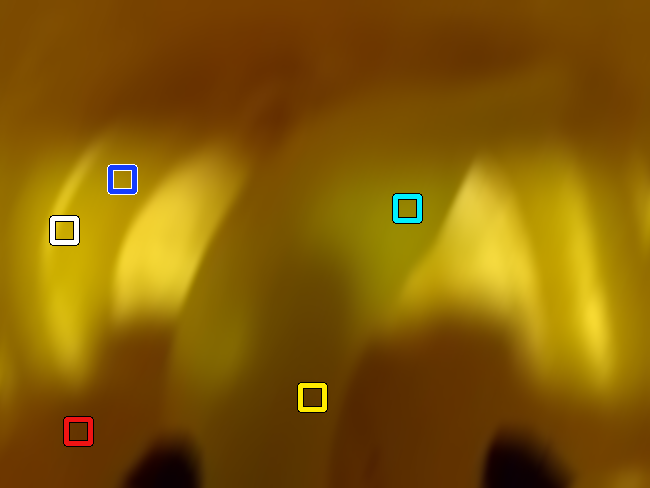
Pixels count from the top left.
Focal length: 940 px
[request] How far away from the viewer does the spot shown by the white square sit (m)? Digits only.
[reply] 0.202
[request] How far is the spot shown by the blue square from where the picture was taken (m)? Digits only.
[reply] 0.203
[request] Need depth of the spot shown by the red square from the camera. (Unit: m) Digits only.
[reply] 0.199
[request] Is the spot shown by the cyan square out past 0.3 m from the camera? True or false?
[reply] false
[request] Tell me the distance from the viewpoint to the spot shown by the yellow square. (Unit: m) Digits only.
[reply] 0.201
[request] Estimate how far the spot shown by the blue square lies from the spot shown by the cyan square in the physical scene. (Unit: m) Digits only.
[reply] 0.062
